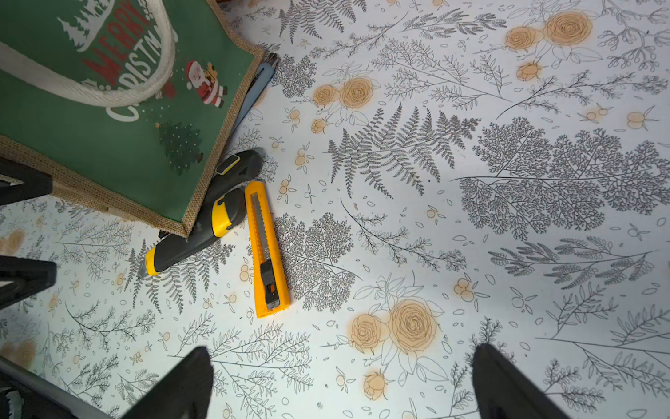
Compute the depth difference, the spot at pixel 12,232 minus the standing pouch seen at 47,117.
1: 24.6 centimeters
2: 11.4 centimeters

1

